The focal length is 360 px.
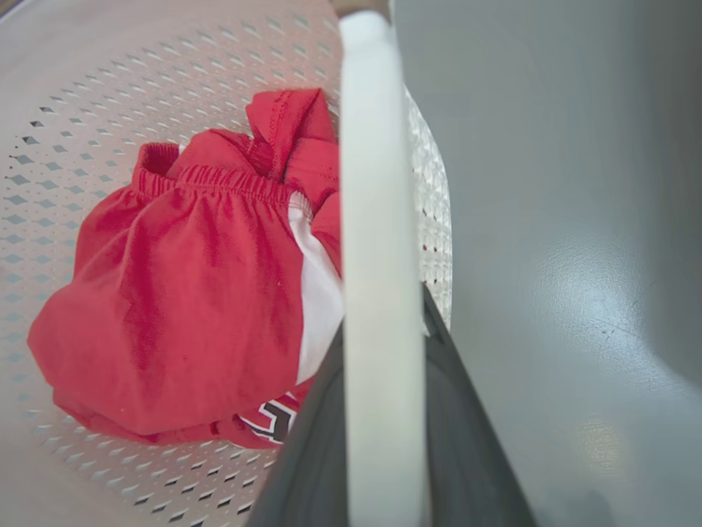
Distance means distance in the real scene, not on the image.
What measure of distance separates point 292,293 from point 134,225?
0.251ft

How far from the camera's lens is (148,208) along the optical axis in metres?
0.166

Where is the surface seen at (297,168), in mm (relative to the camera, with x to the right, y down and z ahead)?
(-25, -47, 179)

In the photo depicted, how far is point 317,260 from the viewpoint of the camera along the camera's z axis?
0.160 meters

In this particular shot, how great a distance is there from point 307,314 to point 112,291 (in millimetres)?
83

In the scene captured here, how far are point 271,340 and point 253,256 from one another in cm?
3.7

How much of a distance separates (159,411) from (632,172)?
10.56 inches

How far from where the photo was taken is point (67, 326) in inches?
6.45

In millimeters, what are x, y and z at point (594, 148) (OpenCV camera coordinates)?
(138, -65, 189)

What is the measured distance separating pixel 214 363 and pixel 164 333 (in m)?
0.026

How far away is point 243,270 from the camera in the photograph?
0.158 metres

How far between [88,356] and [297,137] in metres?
0.136

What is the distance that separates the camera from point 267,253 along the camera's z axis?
0.514 feet

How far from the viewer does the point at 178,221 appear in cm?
16.7

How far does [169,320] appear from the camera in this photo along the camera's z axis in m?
0.161

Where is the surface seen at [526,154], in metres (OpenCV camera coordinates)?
(0.106, -0.066, 0.206)

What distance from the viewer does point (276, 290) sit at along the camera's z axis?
0.158m

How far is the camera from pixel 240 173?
16.7 centimetres
